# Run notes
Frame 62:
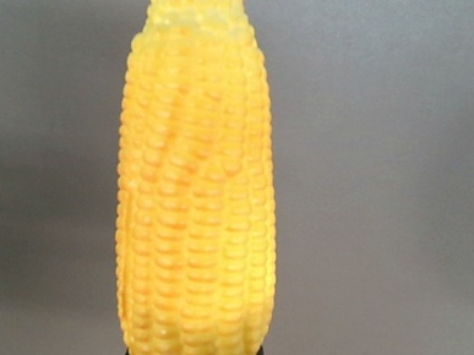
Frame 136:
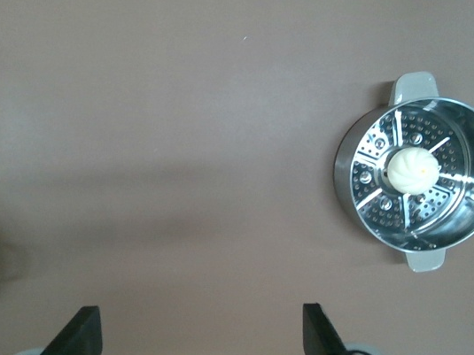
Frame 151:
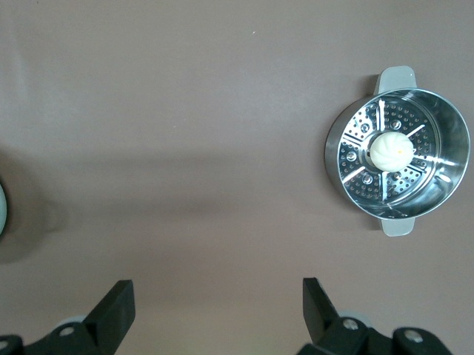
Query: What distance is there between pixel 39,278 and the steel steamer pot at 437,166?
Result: 88.2 cm
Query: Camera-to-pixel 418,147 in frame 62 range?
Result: 39.6 cm
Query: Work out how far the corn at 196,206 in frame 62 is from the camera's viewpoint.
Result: 12.3 cm
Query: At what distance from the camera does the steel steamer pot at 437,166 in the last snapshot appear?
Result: 57.7 cm
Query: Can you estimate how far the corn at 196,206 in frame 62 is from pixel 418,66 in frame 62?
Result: 30.8 cm
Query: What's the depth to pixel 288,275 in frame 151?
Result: 63.0 cm
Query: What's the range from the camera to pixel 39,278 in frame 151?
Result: 62.7 cm
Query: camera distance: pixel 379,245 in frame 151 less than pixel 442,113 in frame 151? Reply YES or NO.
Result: NO
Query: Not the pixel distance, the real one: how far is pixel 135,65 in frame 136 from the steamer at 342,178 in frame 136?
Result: 38.2 cm
